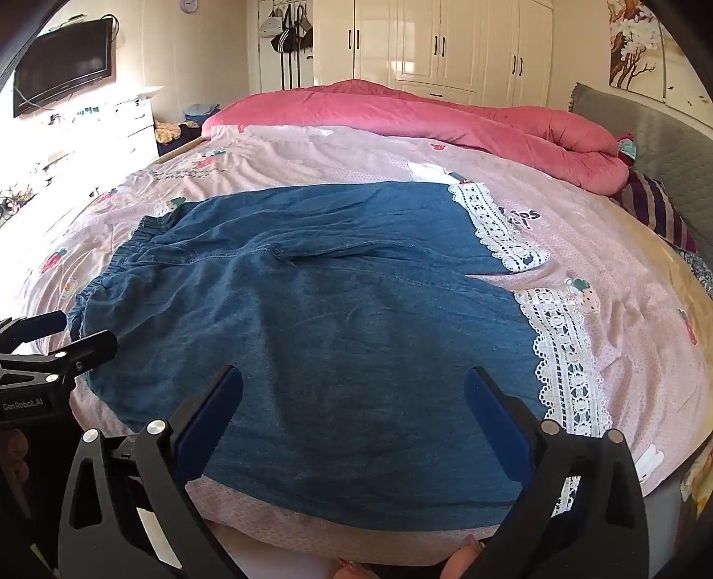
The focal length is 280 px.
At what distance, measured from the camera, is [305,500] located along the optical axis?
115 millimetres

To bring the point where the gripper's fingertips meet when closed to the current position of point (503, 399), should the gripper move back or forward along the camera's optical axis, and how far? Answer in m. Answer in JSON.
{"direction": "back", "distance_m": 0.051}

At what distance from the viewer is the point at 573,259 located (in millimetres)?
276

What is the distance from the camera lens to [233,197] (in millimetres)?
343

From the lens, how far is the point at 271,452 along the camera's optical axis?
0.433ft

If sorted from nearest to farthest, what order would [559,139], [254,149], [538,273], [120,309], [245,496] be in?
[245,496]
[120,309]
[538,273]
[254,149]
[559,139]

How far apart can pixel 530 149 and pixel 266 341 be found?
83.8 cm

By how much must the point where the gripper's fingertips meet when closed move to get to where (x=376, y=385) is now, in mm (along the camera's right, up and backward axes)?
(13, -21, -34)

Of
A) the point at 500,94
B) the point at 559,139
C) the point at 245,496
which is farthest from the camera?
the point at 500,94

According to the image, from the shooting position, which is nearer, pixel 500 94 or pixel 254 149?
pixel 254 149

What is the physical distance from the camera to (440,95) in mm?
2027

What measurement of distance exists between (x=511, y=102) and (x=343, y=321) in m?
2.983

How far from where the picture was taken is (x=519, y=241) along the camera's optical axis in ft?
0.973

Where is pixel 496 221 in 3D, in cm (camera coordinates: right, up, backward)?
(20.2, 10.3, -34.2)

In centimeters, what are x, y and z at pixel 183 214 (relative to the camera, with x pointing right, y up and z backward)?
(-24.3, 11.3, -32.4)

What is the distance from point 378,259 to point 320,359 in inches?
4.57

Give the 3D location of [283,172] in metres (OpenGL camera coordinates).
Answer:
(-0.127, 0.219, -0.450)

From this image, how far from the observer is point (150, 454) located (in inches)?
1.90

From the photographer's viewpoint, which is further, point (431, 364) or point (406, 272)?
point (406, 272)

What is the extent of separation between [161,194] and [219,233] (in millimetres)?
302

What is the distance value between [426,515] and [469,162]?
0.615 metres

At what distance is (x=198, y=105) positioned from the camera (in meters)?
1.711

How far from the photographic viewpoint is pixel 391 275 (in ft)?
0.784

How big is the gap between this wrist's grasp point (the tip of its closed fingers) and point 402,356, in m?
0.059

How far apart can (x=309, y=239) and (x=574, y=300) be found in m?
0.270

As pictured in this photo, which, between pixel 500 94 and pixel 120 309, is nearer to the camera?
pixel 120 309

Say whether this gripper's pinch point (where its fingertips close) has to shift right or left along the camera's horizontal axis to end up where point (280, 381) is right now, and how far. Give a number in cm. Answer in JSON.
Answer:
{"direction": "left", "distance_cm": 4.7}
